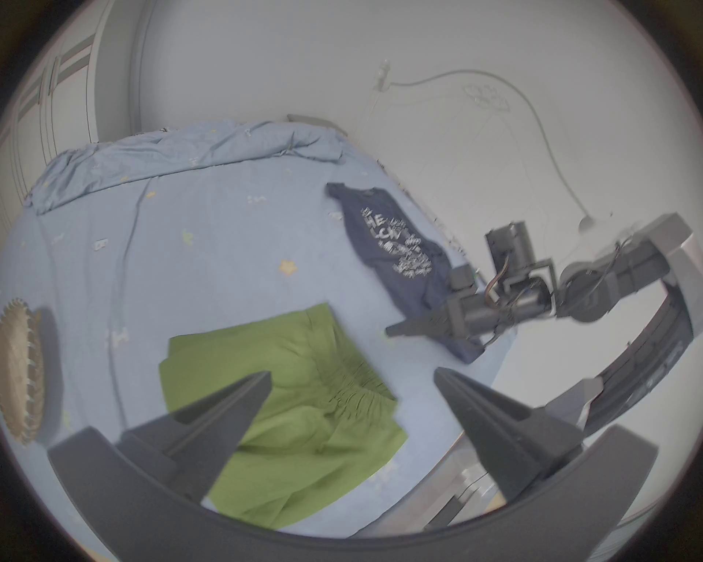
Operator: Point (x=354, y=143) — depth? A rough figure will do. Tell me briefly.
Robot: 109 centimeters or so.
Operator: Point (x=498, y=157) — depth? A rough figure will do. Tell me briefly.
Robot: 49 centimeters or so.
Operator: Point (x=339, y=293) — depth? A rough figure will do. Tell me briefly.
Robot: 37 centimeters or so.
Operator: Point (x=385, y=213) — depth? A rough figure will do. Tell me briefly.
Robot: 59 centimeters or so.
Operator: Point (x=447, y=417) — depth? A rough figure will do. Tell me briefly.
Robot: 29 centimeters or so.
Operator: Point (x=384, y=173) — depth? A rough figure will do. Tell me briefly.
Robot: 90 centimeters or so.
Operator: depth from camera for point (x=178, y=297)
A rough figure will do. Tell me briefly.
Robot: I'd say 24 centimeters.
